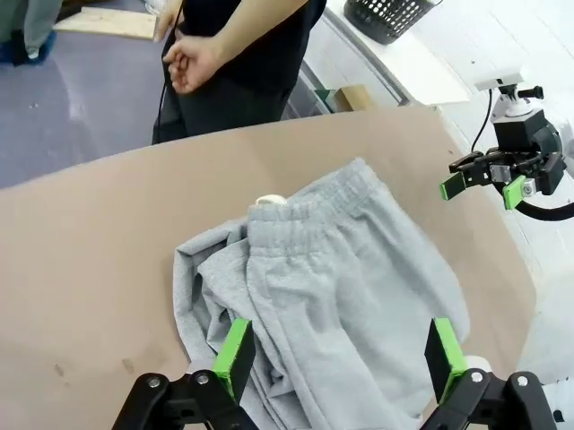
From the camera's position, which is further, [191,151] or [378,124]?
[378,124]

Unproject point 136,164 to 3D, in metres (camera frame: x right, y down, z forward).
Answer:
(-0.146, -0.054, 0.290)

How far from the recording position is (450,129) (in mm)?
1577

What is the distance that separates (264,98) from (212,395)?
54.0cm

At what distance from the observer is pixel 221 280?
23.8 centimetres

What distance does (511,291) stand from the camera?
56.0 centimetres

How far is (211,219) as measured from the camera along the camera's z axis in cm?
30.5

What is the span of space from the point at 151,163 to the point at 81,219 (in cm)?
9.0

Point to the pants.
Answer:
[333,280]

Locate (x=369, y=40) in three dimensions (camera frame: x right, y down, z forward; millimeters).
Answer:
(237, -507, 804)

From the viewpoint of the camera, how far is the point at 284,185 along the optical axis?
369 mm

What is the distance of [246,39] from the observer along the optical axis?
0.438 meters

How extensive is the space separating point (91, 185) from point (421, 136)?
59.5 cm

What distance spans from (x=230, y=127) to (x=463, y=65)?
4.895 feet

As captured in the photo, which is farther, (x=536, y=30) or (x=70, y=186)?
(x=536, y=30)

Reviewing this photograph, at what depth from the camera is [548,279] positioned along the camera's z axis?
141.6 centimetres

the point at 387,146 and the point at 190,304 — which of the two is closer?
the point at 190,304

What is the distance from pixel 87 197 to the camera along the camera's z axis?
0.252 meters
